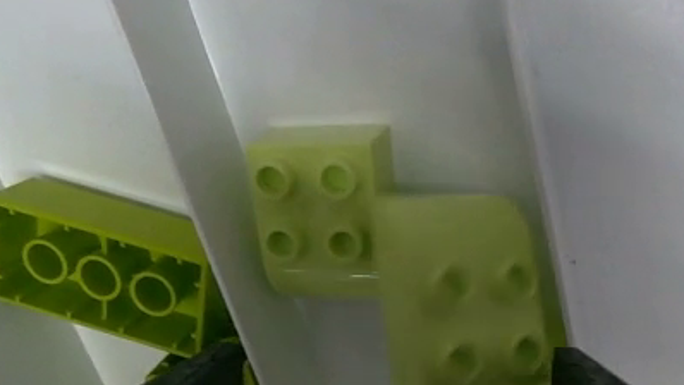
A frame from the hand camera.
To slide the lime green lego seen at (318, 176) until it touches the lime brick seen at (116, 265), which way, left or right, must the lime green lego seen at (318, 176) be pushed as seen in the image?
left
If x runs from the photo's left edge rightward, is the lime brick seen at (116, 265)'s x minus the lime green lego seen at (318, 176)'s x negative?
yes
